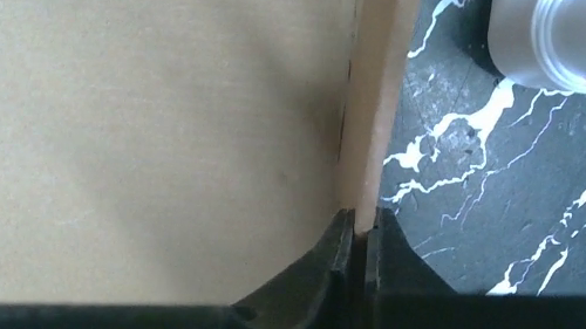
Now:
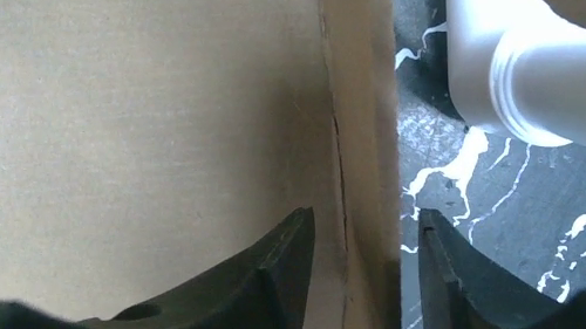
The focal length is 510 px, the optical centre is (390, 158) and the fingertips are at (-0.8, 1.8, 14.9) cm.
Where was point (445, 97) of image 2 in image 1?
[482, 48]
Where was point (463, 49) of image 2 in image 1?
out of view
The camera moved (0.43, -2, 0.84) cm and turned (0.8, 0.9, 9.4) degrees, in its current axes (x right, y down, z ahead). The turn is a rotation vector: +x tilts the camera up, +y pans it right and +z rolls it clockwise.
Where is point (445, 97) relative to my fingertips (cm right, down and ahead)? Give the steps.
Match in image 1: (482, 48)
Lens distortion: small
Without the rotation = (482, 48) rotated by (-0.8, -0.9, -9.4) degrees = (455, 43)
Disparity in y = 43 - 97 = -54 px
Pixels from centre = 43 - 158 = -115 px
Depth = (focal length * move down - pixels from centre * move ahead) / disparity = (510 * (-2) - (-115) * 0.84) / (-54) = (-1020 - (-96.6)) / (-54) = -923.4 / (-54) = 17.1 cm
Right of the camera = (x - centre x) * depth / focal length = (445 - 390) * 17.1 / 510 = 1.8 cm
Down from the camera = (y - centre y) * depth / focal length = (97 - 158) * 17.1 / 510 = -2.0 cm
From the fingertips = (right, down, depth) - fingertips = (1.8, -2.0, 17.1) - (-0.8, 1.8, 14.9) = (2.6, -3.8, 2.2) cm
Between the fingers? no
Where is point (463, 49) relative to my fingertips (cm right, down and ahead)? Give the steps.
Match in image 1: out of view, so can't triangulate
Estimated depth ≈ 14.2 cm
Right of the camera = (x - centre x) * depth / focal length = (463 - 390) * 14.2 / 510 = 2.0 cm
Down from the camera = (y - centre y) * depth / focal length = (49 - 158) * 14.2 / 510 = -3.0 cm
From the fingertips = (right, down, depth) - fingertips = (2.0, -3.0, 14.2) - (-0.8, 1.8, 14.9) = (2.8, -4.8, -0.7) cm
Between the fingers? no
